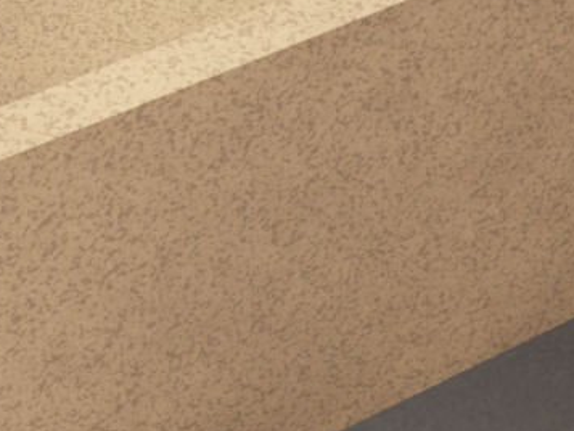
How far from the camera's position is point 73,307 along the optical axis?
407 millimetres

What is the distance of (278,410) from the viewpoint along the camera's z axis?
47.1 cm

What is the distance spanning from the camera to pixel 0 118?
0.38m

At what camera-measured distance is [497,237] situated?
47.7 cm

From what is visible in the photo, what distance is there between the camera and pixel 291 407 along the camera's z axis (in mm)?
473

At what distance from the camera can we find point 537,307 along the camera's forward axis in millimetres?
507
